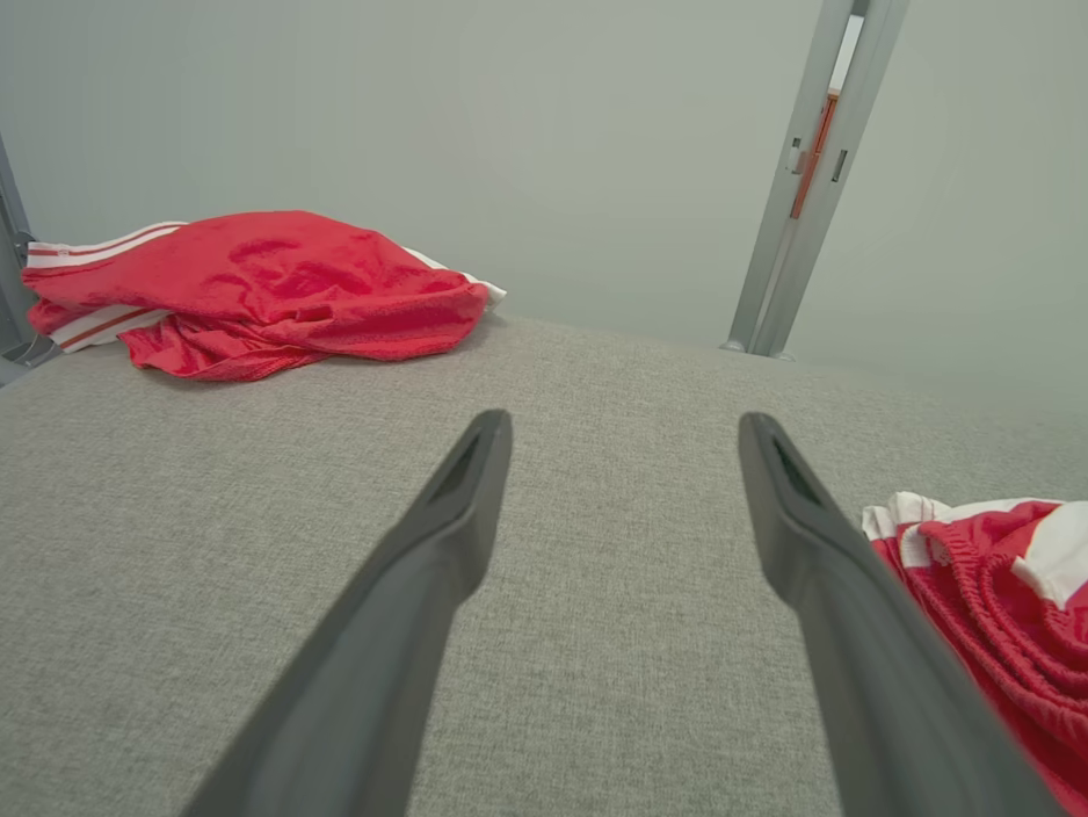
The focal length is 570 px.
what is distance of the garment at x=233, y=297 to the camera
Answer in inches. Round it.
Around 13 in
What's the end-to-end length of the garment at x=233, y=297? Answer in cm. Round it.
Around 26 cm
